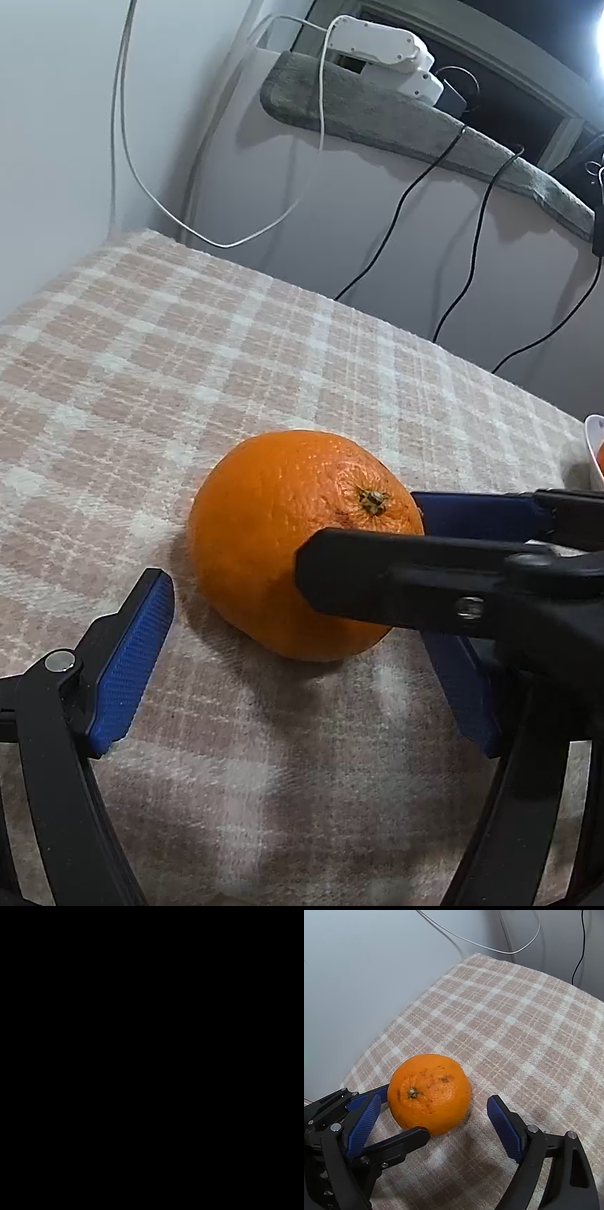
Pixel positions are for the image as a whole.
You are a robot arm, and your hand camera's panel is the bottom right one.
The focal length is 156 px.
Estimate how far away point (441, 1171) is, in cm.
11.2
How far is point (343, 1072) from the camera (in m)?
0.258
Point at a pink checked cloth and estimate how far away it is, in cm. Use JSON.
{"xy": [532, 1033], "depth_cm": 14.0}
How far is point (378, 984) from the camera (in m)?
0.221
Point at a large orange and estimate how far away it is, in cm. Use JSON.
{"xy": [428, 1094], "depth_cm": 10.5}
